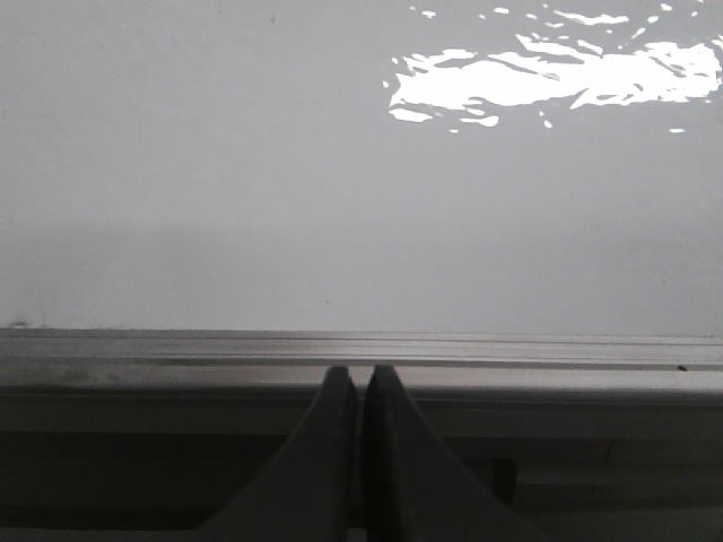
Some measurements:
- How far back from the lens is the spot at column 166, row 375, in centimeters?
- 17.0 centimeters
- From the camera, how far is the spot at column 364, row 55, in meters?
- 0.196 meters
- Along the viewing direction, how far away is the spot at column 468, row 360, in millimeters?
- 179 millimeters
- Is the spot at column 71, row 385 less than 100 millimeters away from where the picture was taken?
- nope
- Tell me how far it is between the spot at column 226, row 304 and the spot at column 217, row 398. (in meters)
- 0.030 meters
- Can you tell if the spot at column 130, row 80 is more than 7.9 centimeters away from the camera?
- yep
